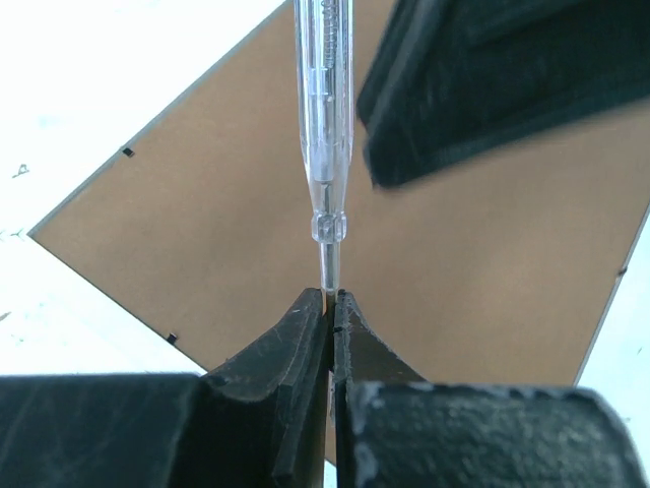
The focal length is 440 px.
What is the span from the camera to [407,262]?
0.897 ft

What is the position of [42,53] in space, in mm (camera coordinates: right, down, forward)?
(-193, -130, 308)

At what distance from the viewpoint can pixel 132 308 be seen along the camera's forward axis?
242mm

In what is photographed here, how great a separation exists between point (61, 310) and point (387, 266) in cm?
19.2

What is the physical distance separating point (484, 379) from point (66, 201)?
264 millimetres

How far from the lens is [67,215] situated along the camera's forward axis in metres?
0.254

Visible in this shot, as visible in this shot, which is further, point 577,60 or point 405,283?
point 405,283

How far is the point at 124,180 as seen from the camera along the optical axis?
0.265 m

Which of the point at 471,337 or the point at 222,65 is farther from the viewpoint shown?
the point at 222,65

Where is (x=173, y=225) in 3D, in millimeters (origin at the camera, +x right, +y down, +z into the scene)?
(-88, -11, 261)

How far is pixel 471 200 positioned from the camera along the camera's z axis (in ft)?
0.969

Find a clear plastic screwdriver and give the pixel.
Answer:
(324, 122)

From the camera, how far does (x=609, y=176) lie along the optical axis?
32.1cm

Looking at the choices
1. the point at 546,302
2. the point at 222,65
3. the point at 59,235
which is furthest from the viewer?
the point at 222,65

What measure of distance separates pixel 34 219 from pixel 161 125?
0.090m

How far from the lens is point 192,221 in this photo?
263mm

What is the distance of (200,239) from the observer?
0.853 feet

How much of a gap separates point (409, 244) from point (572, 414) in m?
0.250
